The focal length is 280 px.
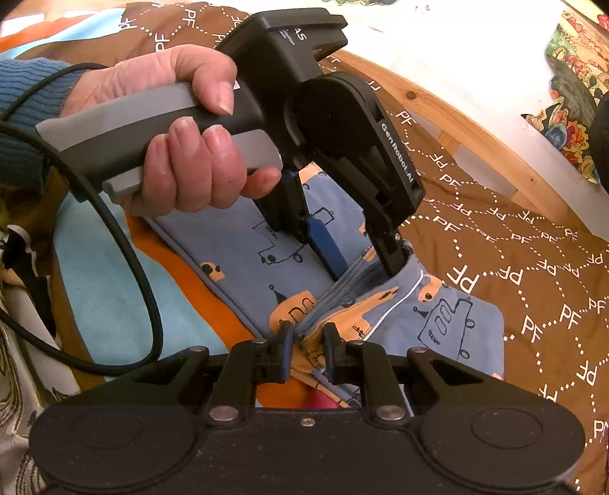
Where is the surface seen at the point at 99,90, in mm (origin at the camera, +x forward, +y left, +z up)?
(92, 103, 85)

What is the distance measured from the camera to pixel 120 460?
36 millimetres

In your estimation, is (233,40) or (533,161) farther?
(533,161)

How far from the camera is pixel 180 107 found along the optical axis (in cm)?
10.4

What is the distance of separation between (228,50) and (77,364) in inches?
6.30

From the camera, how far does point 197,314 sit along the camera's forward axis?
0.136m

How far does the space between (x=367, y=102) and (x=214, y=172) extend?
0.077 m

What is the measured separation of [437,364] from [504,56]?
65.8 cm

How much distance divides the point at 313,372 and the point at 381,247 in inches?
3.31

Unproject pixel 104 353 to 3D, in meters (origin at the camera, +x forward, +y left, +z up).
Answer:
(0.093, 0.085, -0.038)

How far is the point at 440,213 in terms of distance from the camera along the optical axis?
12.83 inches

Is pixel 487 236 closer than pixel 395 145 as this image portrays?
No

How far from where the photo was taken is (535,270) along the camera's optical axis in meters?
0.264

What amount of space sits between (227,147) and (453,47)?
2.002 feet

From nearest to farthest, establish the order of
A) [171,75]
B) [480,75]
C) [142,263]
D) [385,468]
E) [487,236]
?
[385,468], [171,75], [142,263], [487,236], [480,75]

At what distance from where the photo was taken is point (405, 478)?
0.123ft

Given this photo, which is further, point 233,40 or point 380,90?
point 380,90

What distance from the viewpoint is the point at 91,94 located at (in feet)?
0.299

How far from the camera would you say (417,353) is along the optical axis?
0.085 metres

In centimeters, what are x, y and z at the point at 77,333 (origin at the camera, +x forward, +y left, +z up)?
(9.0, 9.9, -3.0)

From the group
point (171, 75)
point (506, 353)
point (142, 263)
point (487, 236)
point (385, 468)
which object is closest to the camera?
point (385, 468)

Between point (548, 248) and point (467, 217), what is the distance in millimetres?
141

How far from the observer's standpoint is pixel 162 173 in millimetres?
102
